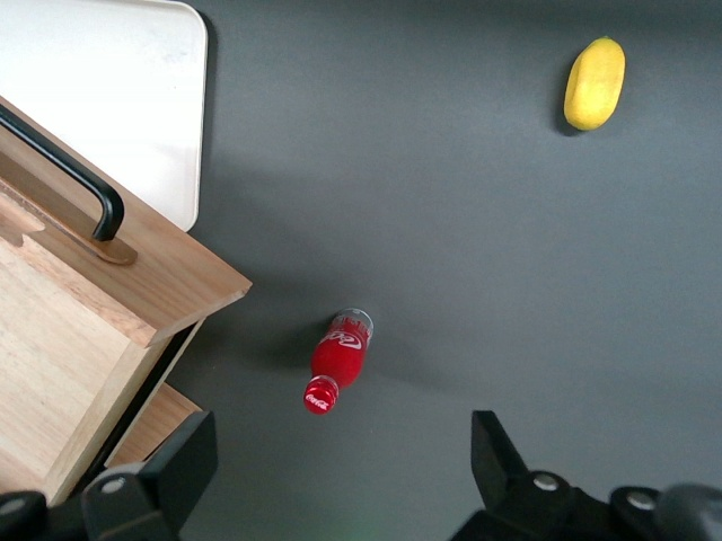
### Camera-to-point at column 244, row 494 range? In cm, please. Answer in JSON.
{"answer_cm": 63.6}

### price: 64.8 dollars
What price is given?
The price given is 64.8 dollars.

### What's the distance between the small red bottle @ column 339, row 362 and the point at column 693, row 78? In cm, please. Answer in JSON.
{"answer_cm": 47.8}

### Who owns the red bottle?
The photo doesn't show who owns it.

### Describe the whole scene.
A wooden box-like piece with a black handle sits on the left of a plain grey surface, in front of a white tray with rounded corners. A red bottle lies near the middle and a yellow, fruit-like object is at the upper right. Dark gripper parts reach in from the bottom left and bottom right.

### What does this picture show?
It shows a grey surface with a few items on it, including a red bottle, a yellow fruit-like object, a white tray and a wooden box, with black gripper parts at the bottom edge.

### distance from camera to the small red bottle @ column 339, row 362? In cm, please. Answer in JSON.
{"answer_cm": 42.5}

### Compare the depth of the point at column 112, row 266 and the point at column 693, row 78; which is closer to the camera? Answer in JSON.
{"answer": "point at column 112, row 266"}

